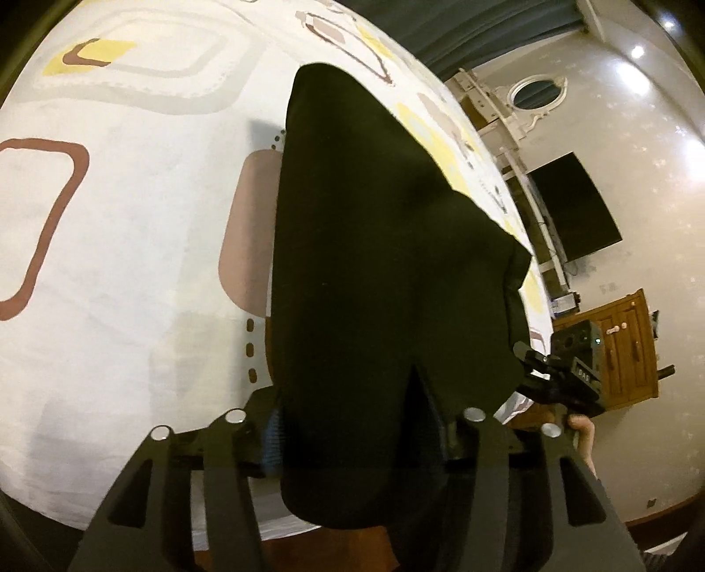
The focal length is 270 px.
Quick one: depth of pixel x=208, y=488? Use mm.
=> The picture puts pixel x=208, y=488 at a depth of 46 millimeters.
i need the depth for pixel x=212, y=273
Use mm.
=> In this image, the depth of pixel x=212, y=273 is roughly 105 millimeters.
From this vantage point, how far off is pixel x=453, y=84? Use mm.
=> The camera is separated from pixel x=453, y=84 by 2155 millimeters.
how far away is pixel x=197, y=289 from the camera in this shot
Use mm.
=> Seen from the camera, pixel x=197, y=289 lies at a depth of 98 millimeters.
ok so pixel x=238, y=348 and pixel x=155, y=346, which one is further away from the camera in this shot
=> Ranking pixel x=238, y=348 and pixel x=155, y=346 by depth, the farther comes out as pixel x=238, y=348.
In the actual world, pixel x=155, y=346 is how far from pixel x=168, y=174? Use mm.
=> Pixel x=155, y=346 and pixel x=168, y=174 are 83 millimeters apart.
